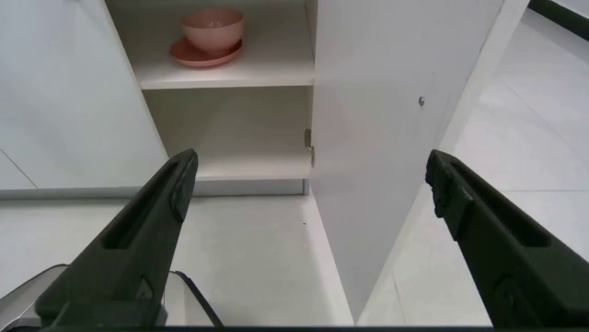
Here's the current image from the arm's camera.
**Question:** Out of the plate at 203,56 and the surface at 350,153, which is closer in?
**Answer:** The surface at 350,153

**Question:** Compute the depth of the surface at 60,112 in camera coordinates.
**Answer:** 640 mm

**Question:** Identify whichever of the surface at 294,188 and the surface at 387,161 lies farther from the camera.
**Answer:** The surface at 294,188

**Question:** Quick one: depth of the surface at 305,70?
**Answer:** 641 mm

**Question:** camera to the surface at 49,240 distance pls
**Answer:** 826 mm

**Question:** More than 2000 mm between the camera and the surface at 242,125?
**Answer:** No

